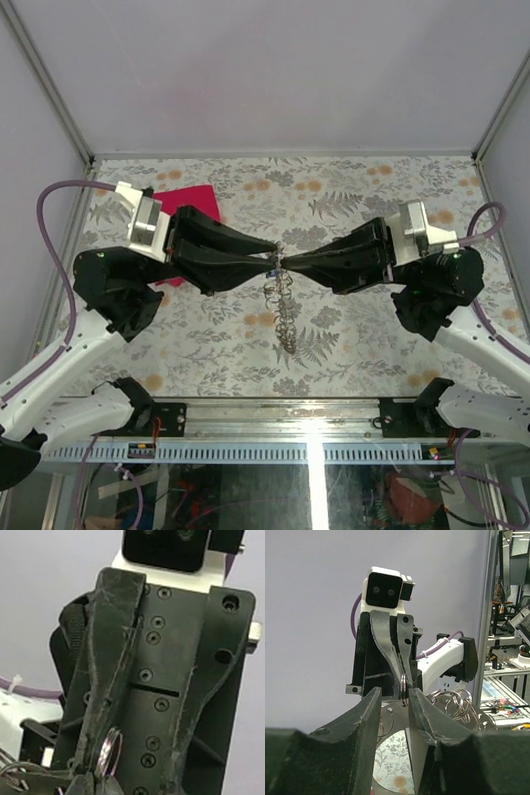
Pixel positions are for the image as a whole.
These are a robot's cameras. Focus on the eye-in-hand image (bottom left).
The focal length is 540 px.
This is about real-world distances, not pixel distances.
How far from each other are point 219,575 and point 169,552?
27 mm

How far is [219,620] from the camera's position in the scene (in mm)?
234

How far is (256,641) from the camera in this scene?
0.841 feet

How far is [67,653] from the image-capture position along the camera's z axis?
0.351 m

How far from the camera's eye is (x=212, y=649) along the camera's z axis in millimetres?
229

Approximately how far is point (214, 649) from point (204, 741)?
0.129 ft

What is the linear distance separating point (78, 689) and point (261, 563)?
55.2 cm

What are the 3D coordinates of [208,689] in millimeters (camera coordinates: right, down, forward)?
(31, 11, 222)

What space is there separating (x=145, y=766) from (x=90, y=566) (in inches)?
21.89

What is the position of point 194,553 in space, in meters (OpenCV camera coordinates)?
(0.030, -0.052, 0.268)

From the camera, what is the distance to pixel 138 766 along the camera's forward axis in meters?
0.215

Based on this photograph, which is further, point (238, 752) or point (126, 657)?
point (238, 752)

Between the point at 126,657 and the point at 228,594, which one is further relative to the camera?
the point at 228,594

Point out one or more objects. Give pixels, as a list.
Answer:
- keyring [109, 752]

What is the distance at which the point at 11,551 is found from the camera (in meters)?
0.741

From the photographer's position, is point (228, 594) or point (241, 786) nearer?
point (228, 594)

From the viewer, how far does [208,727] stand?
23.3cm

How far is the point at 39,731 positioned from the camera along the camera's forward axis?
14.37 inches
